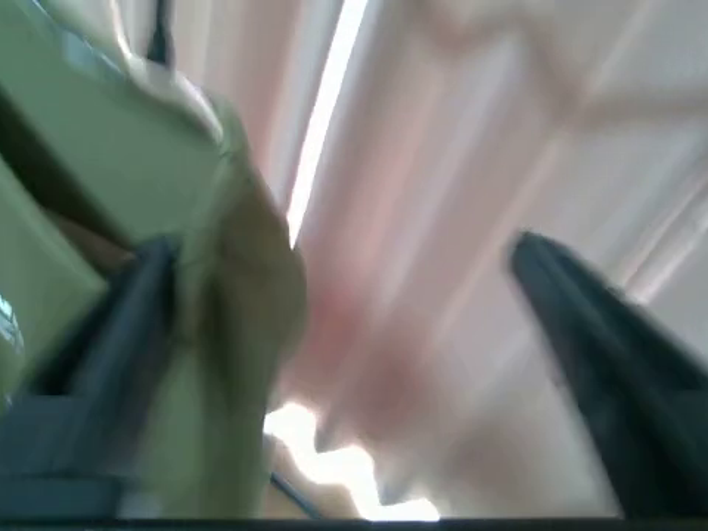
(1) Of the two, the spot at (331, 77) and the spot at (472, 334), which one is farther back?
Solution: The spot at (472, 334)
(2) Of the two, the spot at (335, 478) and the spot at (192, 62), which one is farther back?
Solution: The spot at (335, 478)
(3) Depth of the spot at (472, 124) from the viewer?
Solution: 579 mm
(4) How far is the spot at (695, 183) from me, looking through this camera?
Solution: 517 mm
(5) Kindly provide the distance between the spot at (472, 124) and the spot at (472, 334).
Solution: 325 mm
